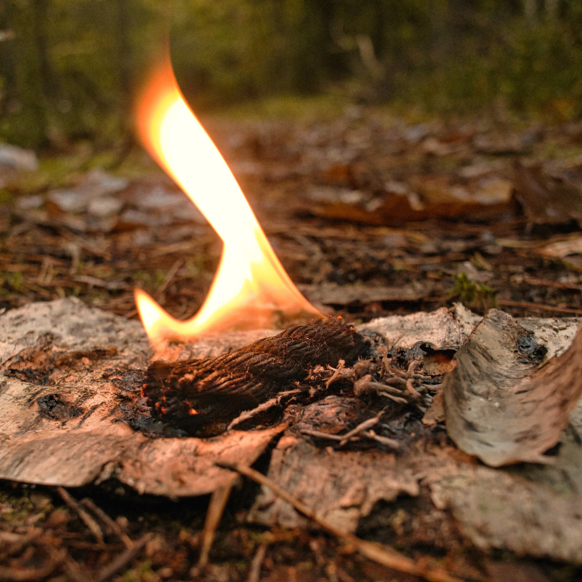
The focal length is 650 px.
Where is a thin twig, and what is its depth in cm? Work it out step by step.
Position in the image: (213, 521)
Endpoints: (199, 568), (223, 486)
Size in the image = sqrt((223 - 199)**2 + (568 - 486)**2) = 85 px
Physical size ~ 1.7 cm
Distance from the camera = focal length * physical size / size in the image = 650 * 1.7 / 85 = 13.0 cm
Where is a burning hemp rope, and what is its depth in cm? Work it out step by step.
Position in the image: (243, 376)
Endpoints: (134, 423), (359, 335)
Size in the image = sqrt((359 - 134)**2 + (423 - 335)**2) = 242 px
Physical size ~ 5.8 cm
Distance from the camera = focal length * physical size / size in the image = 650 * 5.8 / 242 = 15.6 cm
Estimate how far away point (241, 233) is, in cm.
18.1
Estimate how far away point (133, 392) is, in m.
0.167
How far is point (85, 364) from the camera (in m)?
0.181
